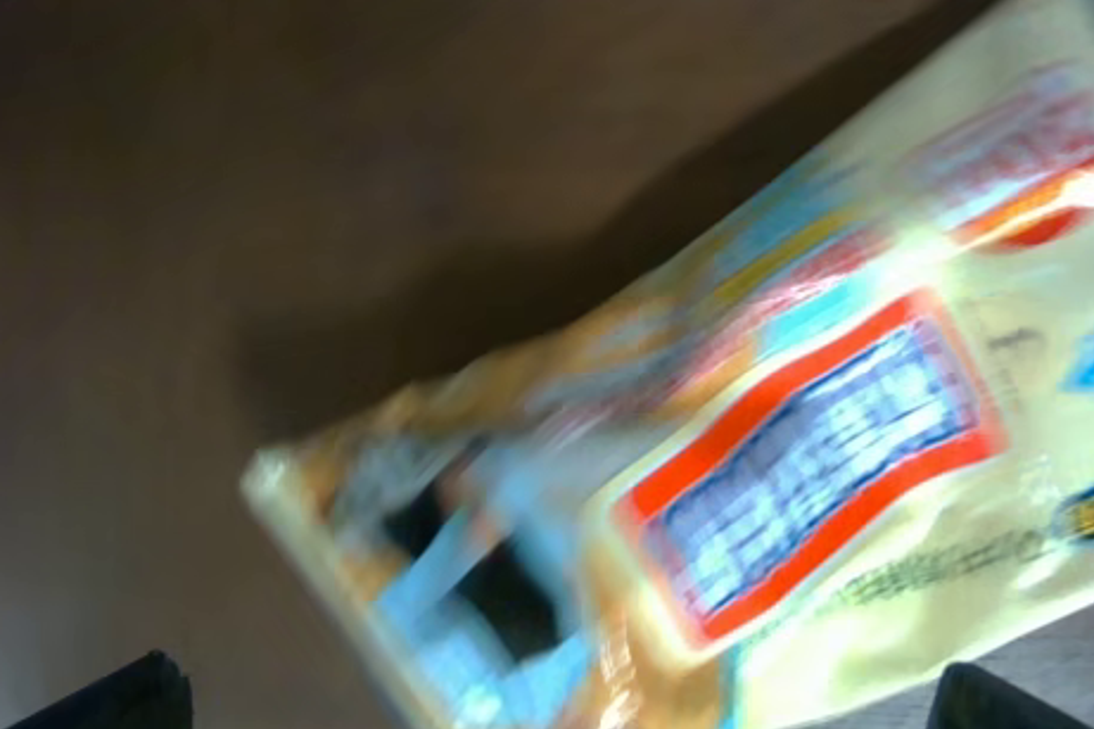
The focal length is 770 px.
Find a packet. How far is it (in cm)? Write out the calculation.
Pixel: (933, 411)
Endpoints: (705, 235), (927, 679)
Span in pixels = √((927 − 705)² + (679 − 235)²) = 496 px
True span ≈ 11.1 cm
Distance = focal length × true span / span in pixels = 770 × 11.1 / 496 = 17.2 cm
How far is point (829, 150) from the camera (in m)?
0.164
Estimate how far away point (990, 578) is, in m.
0.164
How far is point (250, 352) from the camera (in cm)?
20.2
